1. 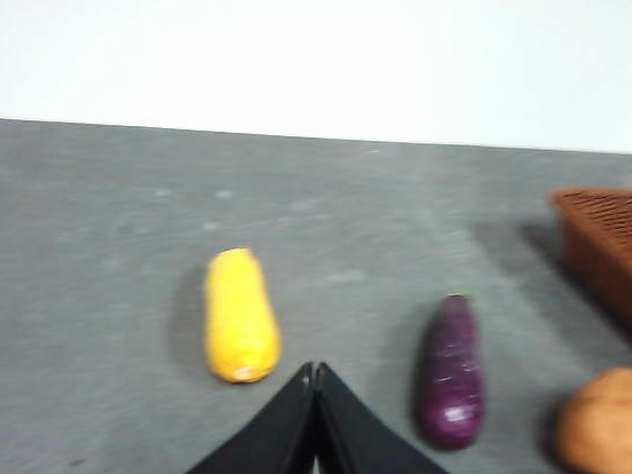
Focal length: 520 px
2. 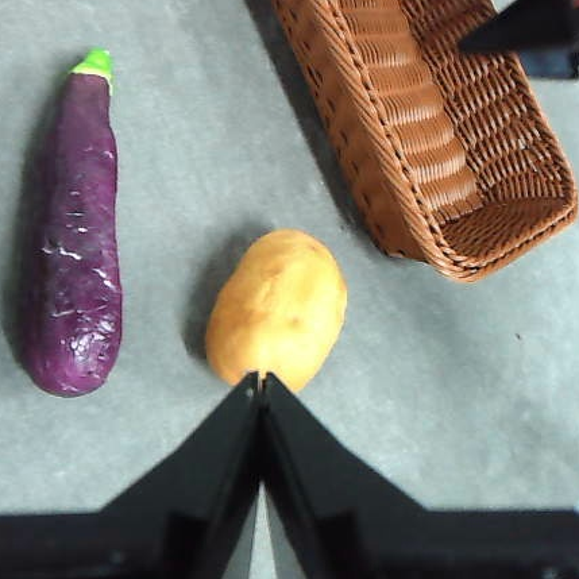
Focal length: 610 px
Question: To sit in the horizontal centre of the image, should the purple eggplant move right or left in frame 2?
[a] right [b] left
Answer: a

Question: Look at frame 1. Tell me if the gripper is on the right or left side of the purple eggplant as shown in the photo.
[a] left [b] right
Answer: a

